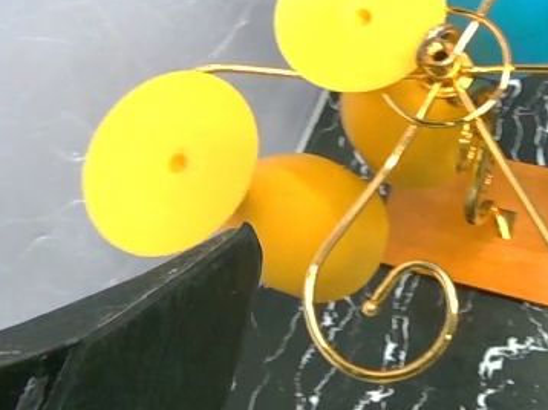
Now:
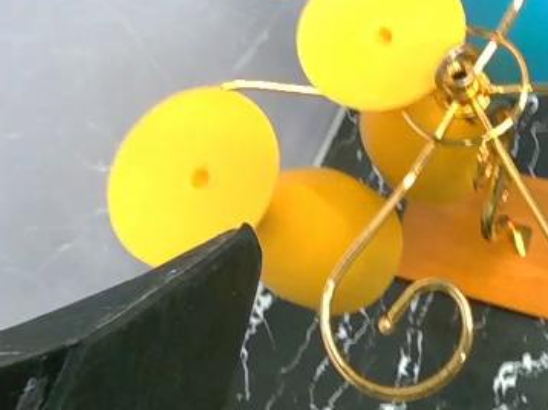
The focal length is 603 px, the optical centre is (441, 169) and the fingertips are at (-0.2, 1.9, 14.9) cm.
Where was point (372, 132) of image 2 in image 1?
[353, 117]
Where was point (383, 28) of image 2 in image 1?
[362, 9]
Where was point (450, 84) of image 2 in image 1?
[431, 65]
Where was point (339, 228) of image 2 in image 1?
[321, 213]
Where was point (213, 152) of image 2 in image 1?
[190, 136]
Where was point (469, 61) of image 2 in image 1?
[450, 41]
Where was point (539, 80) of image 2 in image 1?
[521, 61]
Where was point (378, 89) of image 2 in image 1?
[358, 70]
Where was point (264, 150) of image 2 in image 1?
[242, 134]
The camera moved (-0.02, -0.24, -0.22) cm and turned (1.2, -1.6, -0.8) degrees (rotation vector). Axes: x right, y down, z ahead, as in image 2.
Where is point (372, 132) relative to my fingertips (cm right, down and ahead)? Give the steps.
Match in image 1: (353, 117)
Lens distortion: small
With the camera's turn undone = (353, 117) rotated by (-1.2, 1.6, 0.8) degrees = (371, 129)
Disparity in y = 129 − 132 = -3 px, too small to triangulate
Depth by eye ≈ 35.9 cm
Right of the camera = (x − centre x) × depth ÷ focal length = (372 − 441) × 35.9 ÷ 603 = -4.1 cm
Down from the camera = (y − centre y) × depth ÷ focal length = (132 − 169) × 35.9 ÷ 603 = -2.2 cm
From the fingertips = (right, down, depth) − fingertips = (-4.1, -2.2, 35.9) − (-0.2, 1.9, 14.9) = (-3.9, -4.1, 21.0) cm
Is that point where the fingertips would close? no
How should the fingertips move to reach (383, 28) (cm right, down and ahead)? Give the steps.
Match in image 1: (362, 9)
Lens distortion: small
With the camera's turn undone = (362, 9) rotated by (-1.2, 1.6, 0.8) degrees = (382, 22)
Disparity in y = 22 − 28 = -6 px, too small to triangulate
Depth by eye ≈ 26.5 cm
Right of the camera = (x − centre x) × depth ÷ focal length = (383 − 441) × 26.5 ÷ 603 = -2.5 cm
Down from the camera = (y − centre y) × depth ÷ focal length = (28 − 169) × 26.5 ÷ 603 = -6.2 cm
From the fingertips = (right, down, depth) − fingertips = (-2.5, -6.2, 26.5) − (-0.2, 1.9, 14.9) = (-2.3, -8.1, 11.6) cm
Is that point where the fingertips would close? no
